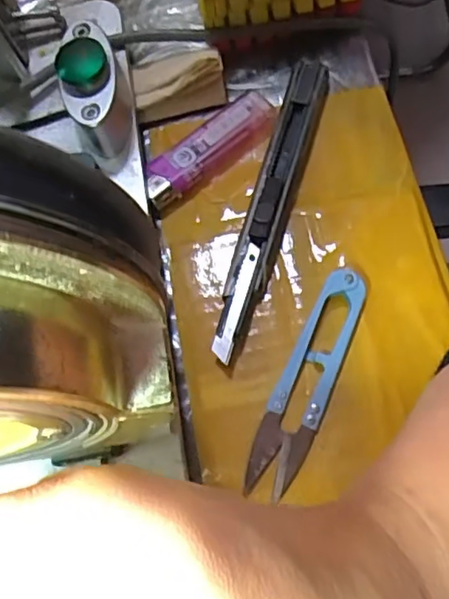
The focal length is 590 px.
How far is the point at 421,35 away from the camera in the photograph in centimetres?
119.0

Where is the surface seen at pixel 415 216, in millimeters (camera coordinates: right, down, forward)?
(90, -38, 278)

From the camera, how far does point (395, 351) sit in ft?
0.833

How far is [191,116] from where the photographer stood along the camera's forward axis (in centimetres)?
31.6

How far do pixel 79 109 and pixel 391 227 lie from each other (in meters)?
0.153

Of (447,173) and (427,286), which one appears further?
(447,173)

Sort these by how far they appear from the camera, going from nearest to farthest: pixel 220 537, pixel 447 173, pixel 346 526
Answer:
pixel 220 537 < pixel 346 526 < pixel 447 173

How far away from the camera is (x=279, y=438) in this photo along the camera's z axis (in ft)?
0.802

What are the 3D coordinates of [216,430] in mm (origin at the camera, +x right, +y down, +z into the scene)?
(-3, 58, 251)

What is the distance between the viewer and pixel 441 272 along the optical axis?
0.269 metres

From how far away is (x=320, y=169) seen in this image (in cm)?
29.3

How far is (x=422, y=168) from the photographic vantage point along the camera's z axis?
1.387m

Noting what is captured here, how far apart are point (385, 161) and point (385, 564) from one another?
0.212 meters

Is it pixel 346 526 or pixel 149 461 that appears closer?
pixel 346 526

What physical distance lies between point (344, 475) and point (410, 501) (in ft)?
0.307

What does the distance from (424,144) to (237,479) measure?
128.1 cm

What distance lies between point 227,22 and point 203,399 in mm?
191

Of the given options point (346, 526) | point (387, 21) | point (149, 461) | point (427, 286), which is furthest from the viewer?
point (387, 21)

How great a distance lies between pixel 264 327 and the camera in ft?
0.872

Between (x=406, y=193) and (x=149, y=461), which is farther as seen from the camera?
(x=406, y=193)

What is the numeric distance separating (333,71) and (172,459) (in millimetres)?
214

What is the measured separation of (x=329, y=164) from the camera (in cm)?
29.4

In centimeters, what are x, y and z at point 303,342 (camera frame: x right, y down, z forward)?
(3.5, 2.0, 25.7)
